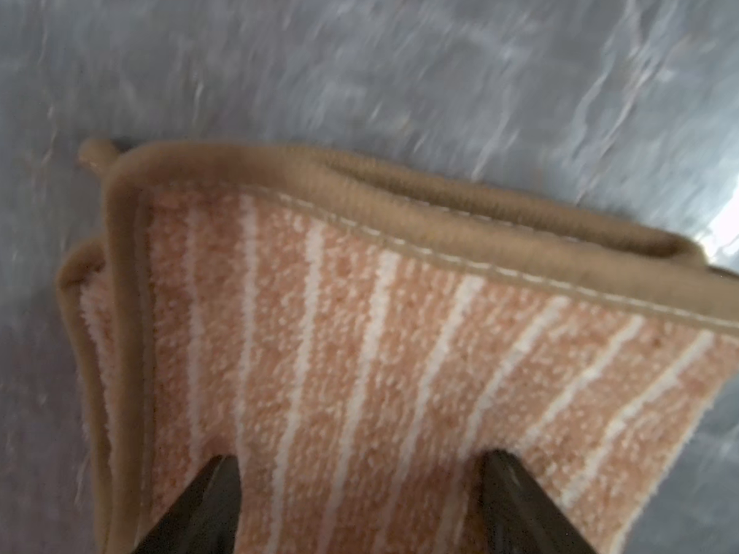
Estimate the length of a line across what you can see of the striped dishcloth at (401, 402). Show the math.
Physical span ≈ 15.4 cm
Edge pixels: (72, 342), (678, 453)
Span in the image = √((678 - 72)² + (453 - 342)²) = 616 px
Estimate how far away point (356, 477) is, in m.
0.099
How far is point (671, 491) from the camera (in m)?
0.095
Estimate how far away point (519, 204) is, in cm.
8.5
